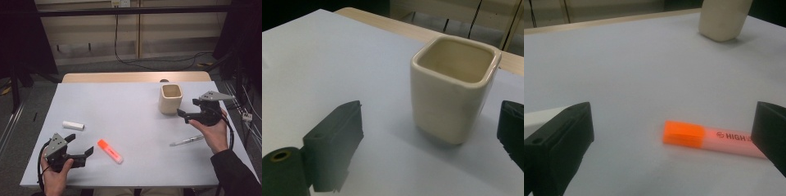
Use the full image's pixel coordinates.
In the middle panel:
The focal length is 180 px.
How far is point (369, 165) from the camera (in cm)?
22.0
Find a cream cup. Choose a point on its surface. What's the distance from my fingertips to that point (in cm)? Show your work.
Where the fingertips would meet: at (428, 108), depth ≈ 11.2 cm
Cream cup: at (454, 86), depth ≈ 16.4 cm
Ahead = object depth − fingertip depth = 16.4 − 11.2 = 5.2 cm
Right of the fingertips ≈ 2.8 cm
Down from the fingertips ≈ -1.7 cm
Total distance = √(ahead² + right² + down²) = √(5.2² + 2.8² + (-1.7)²) = 6.1 cm
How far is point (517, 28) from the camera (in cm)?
127.6
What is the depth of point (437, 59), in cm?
23.1
